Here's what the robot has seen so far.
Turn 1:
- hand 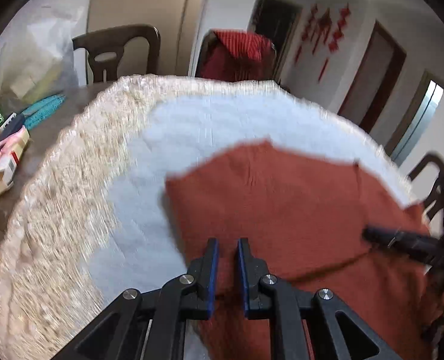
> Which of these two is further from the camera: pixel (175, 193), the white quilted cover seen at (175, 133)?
The white quilted cover seen at (175, 133) is deeper.
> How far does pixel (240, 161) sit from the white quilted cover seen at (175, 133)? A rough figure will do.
93 mm
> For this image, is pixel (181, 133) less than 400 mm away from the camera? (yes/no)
yes
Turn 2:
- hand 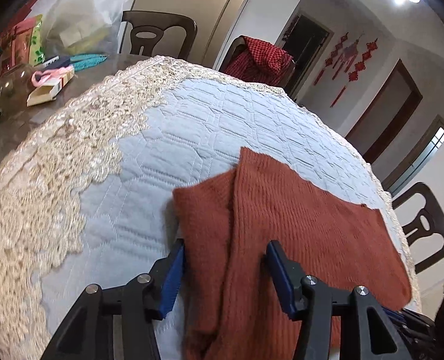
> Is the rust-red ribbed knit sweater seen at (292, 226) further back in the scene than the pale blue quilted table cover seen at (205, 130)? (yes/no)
no
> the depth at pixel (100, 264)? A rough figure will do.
87 mm from the camera.
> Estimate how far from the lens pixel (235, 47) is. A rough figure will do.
The depth is 866 mm.
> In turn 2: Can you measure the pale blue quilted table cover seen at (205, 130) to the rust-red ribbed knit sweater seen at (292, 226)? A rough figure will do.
About 156 mm, straight-line.
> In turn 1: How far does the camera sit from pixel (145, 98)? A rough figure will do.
Approximately 295 mm.
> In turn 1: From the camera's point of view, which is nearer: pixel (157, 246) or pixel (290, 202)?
Pixel (157, 246) is nearer.
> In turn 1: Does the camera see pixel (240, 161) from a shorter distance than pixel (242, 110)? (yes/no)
yes
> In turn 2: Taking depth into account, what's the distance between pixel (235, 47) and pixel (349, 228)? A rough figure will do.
Somewhere around 1079 mm.
